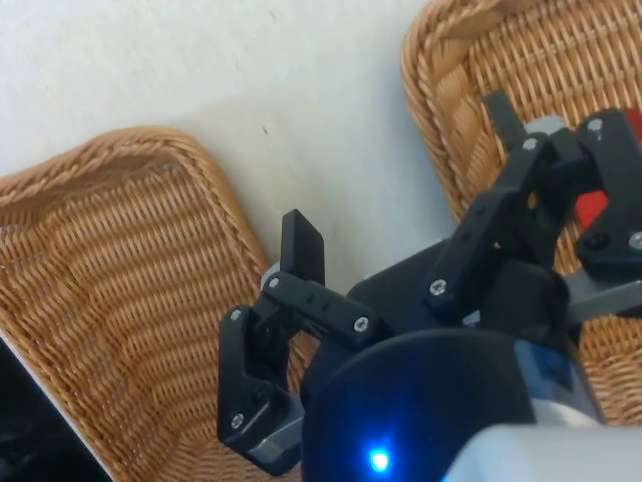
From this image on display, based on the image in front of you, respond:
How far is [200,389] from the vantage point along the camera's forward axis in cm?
49.3

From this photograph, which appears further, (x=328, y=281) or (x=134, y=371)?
(x=134, y=371)

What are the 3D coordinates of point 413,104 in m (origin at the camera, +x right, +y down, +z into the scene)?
(0.045, -0.073, 0.305)

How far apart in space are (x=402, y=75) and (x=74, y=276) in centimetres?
29.2

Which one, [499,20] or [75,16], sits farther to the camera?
[75,16]

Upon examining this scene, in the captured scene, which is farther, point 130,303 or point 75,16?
point 130,303

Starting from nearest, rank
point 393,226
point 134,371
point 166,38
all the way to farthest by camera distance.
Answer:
1. point 166,38
2. point 393,226
3. point 134,371

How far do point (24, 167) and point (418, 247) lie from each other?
279 mm

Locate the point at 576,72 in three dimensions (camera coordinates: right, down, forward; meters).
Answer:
(0.138, -0.098, 0.336)

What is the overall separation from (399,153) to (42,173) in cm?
21.4

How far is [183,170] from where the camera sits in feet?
1.31

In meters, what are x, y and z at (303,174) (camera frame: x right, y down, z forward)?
(-0.013, -0.051, 0.401)

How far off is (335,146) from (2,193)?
0.670 ft

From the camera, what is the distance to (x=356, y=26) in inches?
13.91

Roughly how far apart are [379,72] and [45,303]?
0.930ft

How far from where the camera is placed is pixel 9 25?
15.03 inches

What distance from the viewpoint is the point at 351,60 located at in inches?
14.29

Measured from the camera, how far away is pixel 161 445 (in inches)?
20.05

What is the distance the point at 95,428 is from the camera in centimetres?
46.3

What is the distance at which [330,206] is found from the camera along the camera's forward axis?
41.0cm

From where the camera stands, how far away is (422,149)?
0.38 m

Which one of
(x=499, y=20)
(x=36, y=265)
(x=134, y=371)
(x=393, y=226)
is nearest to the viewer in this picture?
(x=499, y=20)

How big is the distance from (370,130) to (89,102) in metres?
0.18
